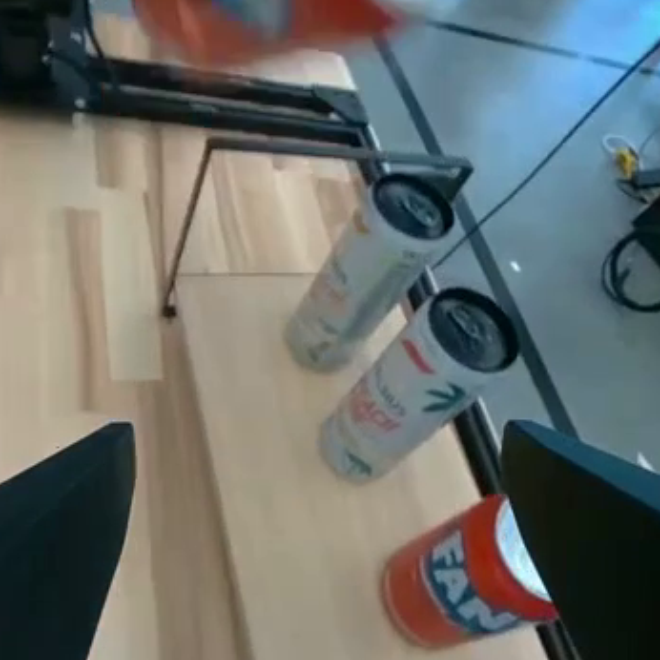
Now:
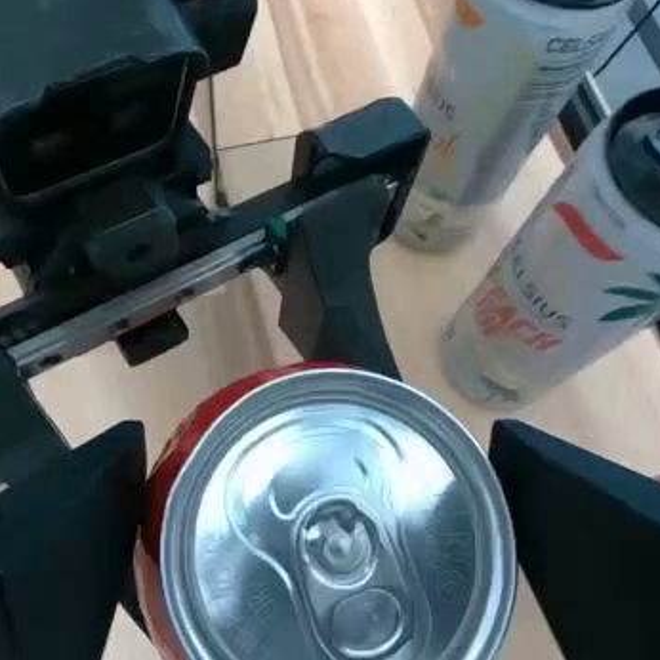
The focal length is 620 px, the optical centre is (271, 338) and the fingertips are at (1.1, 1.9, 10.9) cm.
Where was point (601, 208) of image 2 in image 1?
[426, 344]
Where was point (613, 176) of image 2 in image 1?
[432, 328]
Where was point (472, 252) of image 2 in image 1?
[347, 372]
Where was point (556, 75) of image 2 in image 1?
[406, 270]
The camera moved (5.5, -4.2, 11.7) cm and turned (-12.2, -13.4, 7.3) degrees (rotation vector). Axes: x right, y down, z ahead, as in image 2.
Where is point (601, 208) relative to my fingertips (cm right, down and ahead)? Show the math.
Match in image 1: (426, 344)
Lens distortion: small
Corrected for the turn = (426, 344) rotated by (12.2, 13.4, -7.3) degrees = (590, 172)
Disparity in y = 172 - 208 = -36 px
Pixels from centre = 172 - 338 = -166 px
Depth = (focal length * move down - pixels from centre * move ahead) / disparity = (620 * (-4.2) - (-166) * 11.7) / (-36) = (-2604 - (-1942.2)) / (-36) = -661.8 / (-36) = 18.4 cm
Right of the camera = (x - centre x) * depth / focal length = (601 - 271) * 18.4 / 620 = 9.8 cm
Down from the camera = (y - centre y) * depth / focal length = (208 - 338) * 18.4 / 620 = -3.9 cm
From the fingertips = (right, down, depth) - fingertips = (9.8, -3.9, 18.4) - (1.1, 1.9, 10.9) = (8.7, -5.8, 7.5) cm
Between the fingers? no
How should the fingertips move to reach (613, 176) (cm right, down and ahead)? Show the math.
Match in image 1: (432, 328)
Lens distortion: small
Corrected for the turn = (432, 328) rotated by (12.2, 13.4, -7.3) degrees = (596, 152)
Disparity in y = 152 - 176 = -24 px
Pixels from centre = 152 - 338 = -186 px
Depth = (focal length * move down - pixels from centre * move ahead) / disparity = (620 * (-4.2) - (-186) * 11.7) / (-24) = (-2604 - (-2176.2)) / (-24) = -427.8 / (-24) = 17.8 cm
Right of the camera = (x - centre x) * depth / focal length = (613 - 271) * 17.8 / 620 = 9.8 cm
Down from the camera = (y - centre y) * depth / focal length = (176 - 338) * 17.8 / 620 = -4.7 cm
From the fingertips = (right, down, depth) - fingertips = (9.8, -4.7, 17.8) - (1.1, 1.9, 10.9) = (8.7, -6.6, 6.9) cm
Between the fingers? no
